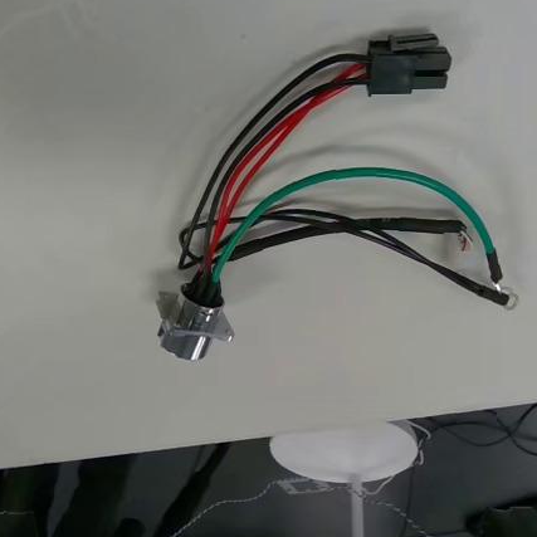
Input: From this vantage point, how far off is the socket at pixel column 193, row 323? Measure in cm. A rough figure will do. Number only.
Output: 22
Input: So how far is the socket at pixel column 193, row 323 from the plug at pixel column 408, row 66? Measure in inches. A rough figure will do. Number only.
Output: 5
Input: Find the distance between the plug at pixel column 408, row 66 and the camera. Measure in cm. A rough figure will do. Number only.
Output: 14
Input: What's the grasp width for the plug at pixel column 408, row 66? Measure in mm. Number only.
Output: 16
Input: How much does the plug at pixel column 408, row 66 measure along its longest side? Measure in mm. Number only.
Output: 24
